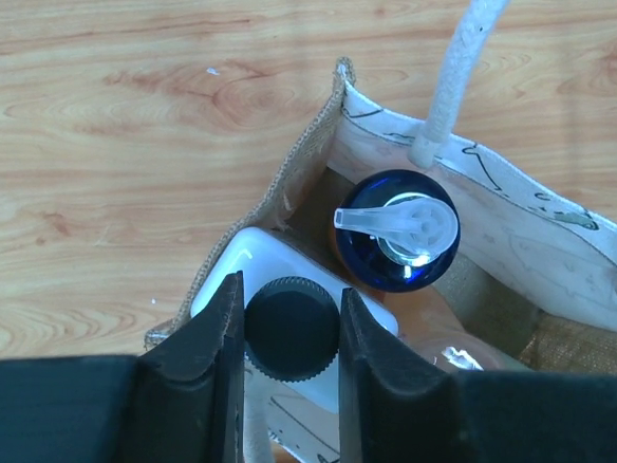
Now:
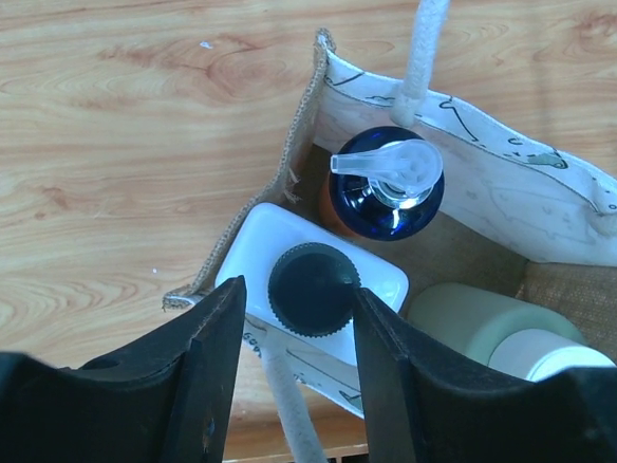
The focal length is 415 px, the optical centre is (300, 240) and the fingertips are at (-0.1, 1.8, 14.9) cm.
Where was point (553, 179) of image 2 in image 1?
[580, 238]
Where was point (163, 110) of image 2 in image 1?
[166, 137]
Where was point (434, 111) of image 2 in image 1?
[456, 155]
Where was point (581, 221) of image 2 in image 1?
[606, 285]
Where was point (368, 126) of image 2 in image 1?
[383, 163]
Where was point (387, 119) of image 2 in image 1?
[404, 158]
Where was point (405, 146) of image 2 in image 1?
[417, 205]
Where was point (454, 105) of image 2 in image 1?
[478, 151]
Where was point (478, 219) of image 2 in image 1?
[493, 263]
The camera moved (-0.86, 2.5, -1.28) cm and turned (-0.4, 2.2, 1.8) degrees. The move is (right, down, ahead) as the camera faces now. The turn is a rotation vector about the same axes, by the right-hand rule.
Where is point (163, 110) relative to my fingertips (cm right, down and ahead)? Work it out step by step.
In image 1: (166, 137)
Lens distortion: small
With the camera's turn undone = (166, 137) rotated by (0.4, -2.2, -1.8) degrees = (145, 137)
Disparity in y = 137 - 110 = 27 px
Pixels from centre = 137 - 240 = -103 px
Depth = (focal length * move down - pixels from centre * move ahead) / disparity = (415 * 2.5 - (-103) * (-1.28)) / 27 = (1037.5 - 131.84) / 27 = 905.66 / 27 = 33.5 cm
Right of the camera = (x - centre x) * depth / focal length = (163 - 300) * 33.5 / 415 = -11.1 cm
Down from the camera = (y - centre y) * depth / focal length = (110 - 240) * 33.5 / 415 = -10.5 cm
Offset = (right, down, depth) - fingertips = (-11.1, -10.5, 33.5) - (-0.1, 1.8, 14.9) = (-11.0, -12.3, 18.6) cm
Between the fingers? no
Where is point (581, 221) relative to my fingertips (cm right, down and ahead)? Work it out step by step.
In image 1: (606, 285)
Lens distortion: small
With the camera's turn undone = (606, 285) rotated by (0.4, -2.2, -1.8) degrees = (583, 272)
Disparity in y = 272 - 221 = 51 px
Pixels from centre = 272 - 240 = 32 px
Depth = (focal length * move down - pixels from centre * move ahead) / disparity = (415 * 2.5 - 32 * (-1.28)) / 51 = (1037.5 - (-40.96)) / 51 = 1078.46 / 51 = 21.1 cm
Right of the camera ~ 14.5 cm
Down from the camera ~ -1.0 cm
Offset = (right, down, depth) - fingertips = (14.5, -1.0, 21.1) - (-0.1, 1.8, 14.9) = (14.6, -2.8, 6.2) cm
Between the fingers? no
